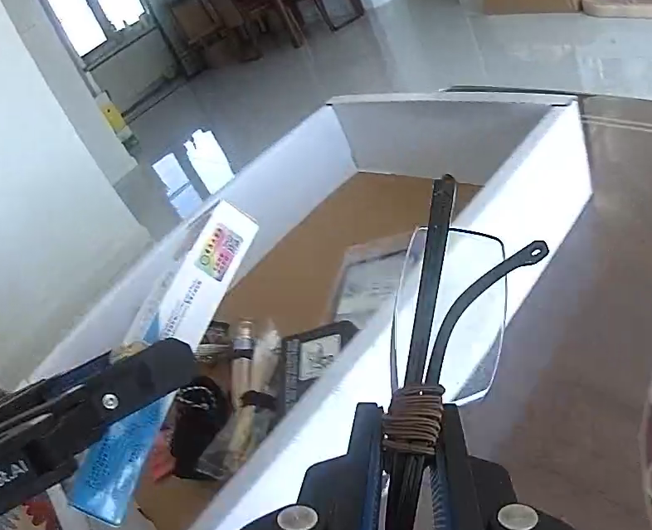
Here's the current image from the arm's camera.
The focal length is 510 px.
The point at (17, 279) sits 190.6 cm from the camera.
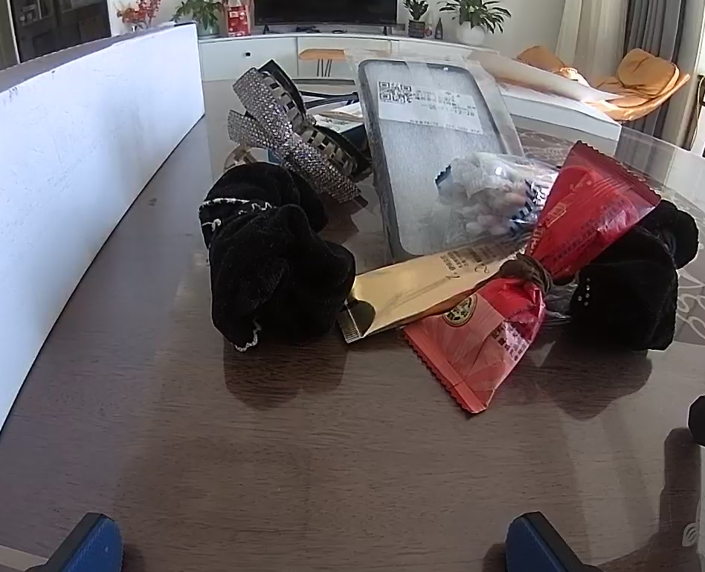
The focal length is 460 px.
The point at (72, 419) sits 12.7 cm from the camera.
